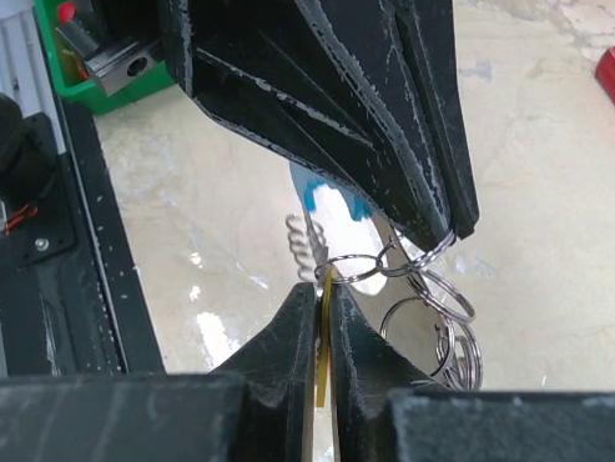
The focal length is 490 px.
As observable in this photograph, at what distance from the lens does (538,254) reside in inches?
18.88

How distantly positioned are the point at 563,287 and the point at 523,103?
0.218 metres

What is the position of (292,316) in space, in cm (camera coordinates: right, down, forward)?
(-0.3, 2.0, 11.3)

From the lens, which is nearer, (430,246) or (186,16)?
(186,16)

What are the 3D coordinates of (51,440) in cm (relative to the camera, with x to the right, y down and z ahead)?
(-1.7, 1.4, 3.2)

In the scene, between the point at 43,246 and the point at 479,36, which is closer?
the point at 43,246

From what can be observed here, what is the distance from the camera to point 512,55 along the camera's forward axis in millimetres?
575

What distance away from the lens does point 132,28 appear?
0.118 m

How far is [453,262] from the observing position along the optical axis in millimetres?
489

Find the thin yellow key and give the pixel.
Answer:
[326,358]

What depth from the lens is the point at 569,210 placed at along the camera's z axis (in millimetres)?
492

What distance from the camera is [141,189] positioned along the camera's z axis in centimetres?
57.3

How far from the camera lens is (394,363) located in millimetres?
86

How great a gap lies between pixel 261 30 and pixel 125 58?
0.109 ft

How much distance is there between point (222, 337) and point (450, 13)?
1.429 feet

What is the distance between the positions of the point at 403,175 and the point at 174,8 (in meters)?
0.061

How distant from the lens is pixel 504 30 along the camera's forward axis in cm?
59.2

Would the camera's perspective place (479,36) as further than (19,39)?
No
